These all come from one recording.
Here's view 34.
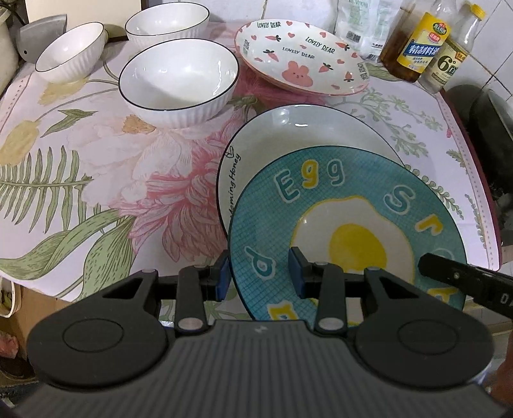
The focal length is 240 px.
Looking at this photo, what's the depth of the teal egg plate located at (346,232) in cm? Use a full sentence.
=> Looking through the camera, the teal egg plate located at (346,232) is about 18.9cm away.
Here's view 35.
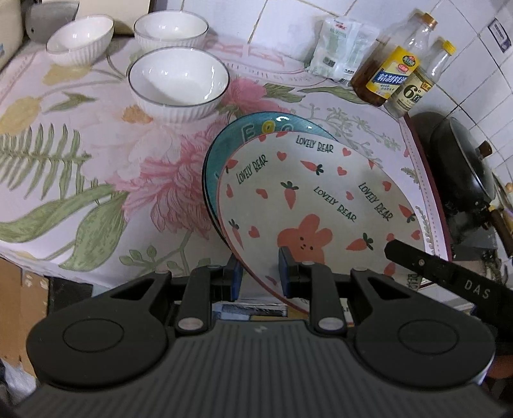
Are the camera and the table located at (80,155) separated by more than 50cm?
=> no
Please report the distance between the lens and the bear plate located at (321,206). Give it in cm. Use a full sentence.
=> The bear plate located at (321,206) has a depth from the camera of 21.2cm.
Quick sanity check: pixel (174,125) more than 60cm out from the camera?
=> no
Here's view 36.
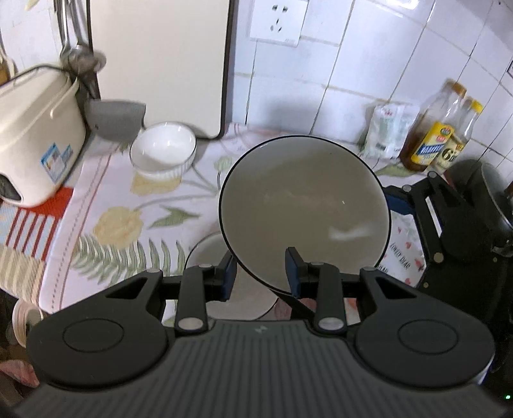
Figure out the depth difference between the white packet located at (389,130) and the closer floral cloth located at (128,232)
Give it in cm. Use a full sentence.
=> Taking the floral cloth located at (128,232) as the reference, the white packet located at (389,130) is farther away by 10.7cm.
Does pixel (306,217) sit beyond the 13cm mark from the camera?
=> yes
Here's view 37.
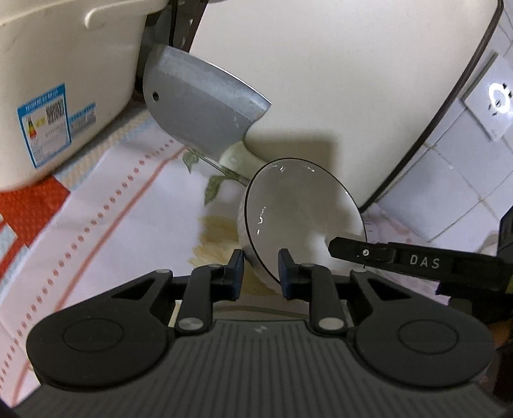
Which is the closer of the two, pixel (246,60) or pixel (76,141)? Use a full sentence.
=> Checking pixel (246,60) against pixel (76,141), the one with less depth is pixel (76,141).
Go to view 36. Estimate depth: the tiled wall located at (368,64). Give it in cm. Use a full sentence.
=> The depth at the tiled wall located at (368,64) is 37.7cm.
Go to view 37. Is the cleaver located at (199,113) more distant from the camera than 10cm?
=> yes
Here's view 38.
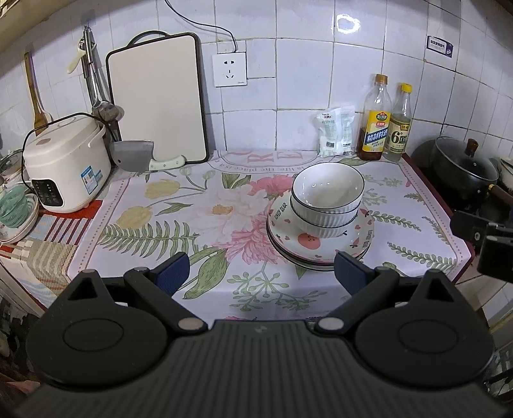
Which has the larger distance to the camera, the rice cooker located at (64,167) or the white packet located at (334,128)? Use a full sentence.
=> Between the white packet located at (334,128) and the rice cooker located at (64,167), the one that lies farther from the camera is the white packet.
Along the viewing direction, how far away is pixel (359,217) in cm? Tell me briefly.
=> From the lens, pixel (359,217) is about 44.4cm away.
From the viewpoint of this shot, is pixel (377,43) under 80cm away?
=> yes
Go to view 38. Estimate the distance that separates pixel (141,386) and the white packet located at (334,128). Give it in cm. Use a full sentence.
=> The distance separating pixel (141,386) and the white packet located at (334,128) is roughly 68.3cm.
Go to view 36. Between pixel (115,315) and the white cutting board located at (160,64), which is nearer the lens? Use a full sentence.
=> Checking the white cutting board located at (160,64) against pixel (115,315), the one with less depth is pixel (115,315).
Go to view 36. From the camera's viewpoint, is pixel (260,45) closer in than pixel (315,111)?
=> yes
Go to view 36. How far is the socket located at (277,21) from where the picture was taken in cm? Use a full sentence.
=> The z-distance from the camera to the socket located at (277,21) is 32.0cm.
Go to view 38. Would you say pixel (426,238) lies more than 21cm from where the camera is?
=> yes
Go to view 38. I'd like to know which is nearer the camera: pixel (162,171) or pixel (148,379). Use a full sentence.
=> For pixel (162,171) versus pixel (148,379), closer to the camera is pixel (148,379).
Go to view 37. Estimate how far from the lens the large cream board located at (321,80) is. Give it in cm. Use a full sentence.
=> By my estimate, the large cream board located at (321,80) is 20.8cm from the camera.
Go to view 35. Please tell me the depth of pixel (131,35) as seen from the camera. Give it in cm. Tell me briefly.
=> The range from the camera to pixel (131,35) is 31.7cm.
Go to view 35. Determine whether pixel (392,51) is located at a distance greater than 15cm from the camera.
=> yes
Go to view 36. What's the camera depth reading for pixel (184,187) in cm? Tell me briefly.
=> The depth of pixel (184,187) is 40.6cm.
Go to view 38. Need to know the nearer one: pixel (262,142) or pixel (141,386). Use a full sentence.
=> For pixel (262,142) versus pixel (141,386), closer to the camera is pixel (141,386).
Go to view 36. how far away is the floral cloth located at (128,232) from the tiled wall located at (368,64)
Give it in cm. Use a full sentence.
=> The distance of the tiled wall located at (368,64) from the floral cloth located at (128,232) is about 52.9cm.
